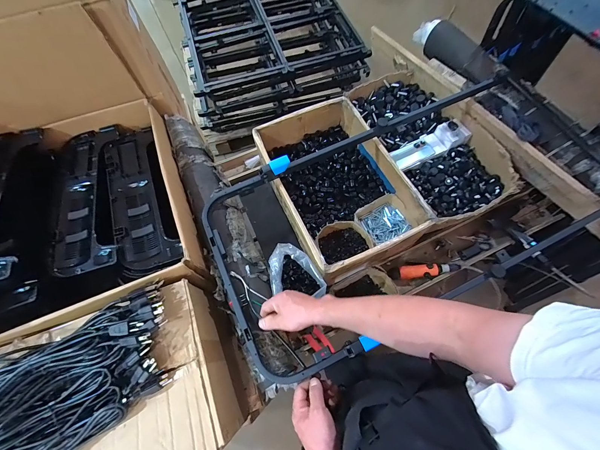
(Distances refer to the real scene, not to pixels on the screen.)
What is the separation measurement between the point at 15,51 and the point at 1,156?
26.8cm

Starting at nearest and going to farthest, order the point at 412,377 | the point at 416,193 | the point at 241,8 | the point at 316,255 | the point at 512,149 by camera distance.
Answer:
the point at 412,377, the point at 316,255, the point at 416,193, the point at 512,149, the point at 241,8

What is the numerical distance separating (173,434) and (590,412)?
23.66 inches

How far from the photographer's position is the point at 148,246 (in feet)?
2.307

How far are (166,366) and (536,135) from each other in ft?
3.955

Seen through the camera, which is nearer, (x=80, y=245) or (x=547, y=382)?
(x=547, y=382)

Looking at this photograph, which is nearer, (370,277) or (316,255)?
(316,255)

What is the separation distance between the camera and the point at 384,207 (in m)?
0.902

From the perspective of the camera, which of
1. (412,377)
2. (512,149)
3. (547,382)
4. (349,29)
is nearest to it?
(547,382)

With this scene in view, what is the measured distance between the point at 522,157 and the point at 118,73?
4.003 ft

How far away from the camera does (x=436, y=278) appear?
0.822m

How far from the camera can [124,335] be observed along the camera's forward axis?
515mm

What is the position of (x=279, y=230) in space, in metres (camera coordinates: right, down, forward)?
(-0.075, 0.019, 1.034)

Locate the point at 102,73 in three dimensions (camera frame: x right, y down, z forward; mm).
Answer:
(-547, -418, 752)

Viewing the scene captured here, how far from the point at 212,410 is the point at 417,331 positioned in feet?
1.320

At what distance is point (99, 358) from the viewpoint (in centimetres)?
51.8

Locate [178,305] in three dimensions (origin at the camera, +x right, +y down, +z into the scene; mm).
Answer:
(-267, 176, 599)

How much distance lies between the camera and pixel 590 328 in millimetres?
248

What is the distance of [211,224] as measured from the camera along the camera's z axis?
69.5 cm

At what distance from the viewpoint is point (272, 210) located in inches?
40.13

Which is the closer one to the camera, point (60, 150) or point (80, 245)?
point (80, 245)

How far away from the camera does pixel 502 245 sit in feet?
2.965

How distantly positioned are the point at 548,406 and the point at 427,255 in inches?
28.74
